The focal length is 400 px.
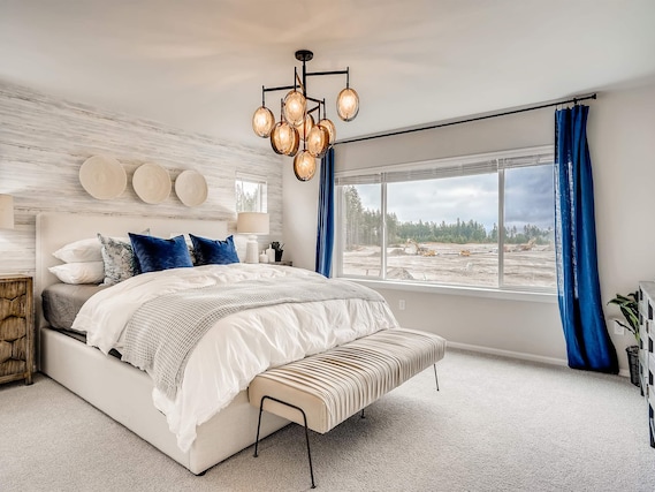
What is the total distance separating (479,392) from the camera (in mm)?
3174

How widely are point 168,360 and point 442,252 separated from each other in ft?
11.4

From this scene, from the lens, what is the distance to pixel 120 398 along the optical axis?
97.9 inches

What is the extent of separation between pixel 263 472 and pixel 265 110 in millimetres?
2232

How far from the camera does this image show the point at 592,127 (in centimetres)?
373

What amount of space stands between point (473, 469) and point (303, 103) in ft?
7.64

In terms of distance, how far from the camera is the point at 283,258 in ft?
19.5

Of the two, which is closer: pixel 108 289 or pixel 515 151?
pixel 108 289

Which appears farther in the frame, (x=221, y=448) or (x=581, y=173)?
(x=581, y=173)

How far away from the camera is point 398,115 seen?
429 centimetres

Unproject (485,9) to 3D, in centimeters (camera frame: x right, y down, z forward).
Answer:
(89, -133, 231)

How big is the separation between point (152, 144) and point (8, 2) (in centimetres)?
227

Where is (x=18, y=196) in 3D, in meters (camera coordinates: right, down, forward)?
(-2.66, -0.43, 3.39)

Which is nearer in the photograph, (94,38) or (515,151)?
(94,38)

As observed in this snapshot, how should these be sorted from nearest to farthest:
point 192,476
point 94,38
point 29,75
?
point 192,476, point 94,38, point 29,75

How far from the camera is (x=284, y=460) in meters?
2.16

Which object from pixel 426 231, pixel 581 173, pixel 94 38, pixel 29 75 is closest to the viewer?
pixel 94 38

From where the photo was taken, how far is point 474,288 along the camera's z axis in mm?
4416

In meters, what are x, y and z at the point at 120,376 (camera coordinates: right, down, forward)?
(-1.29, 0.81, 2.47)

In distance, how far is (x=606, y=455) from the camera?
229cm

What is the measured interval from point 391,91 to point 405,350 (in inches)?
89.1

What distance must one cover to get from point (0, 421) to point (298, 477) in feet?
6.68

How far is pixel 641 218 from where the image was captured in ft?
11.7
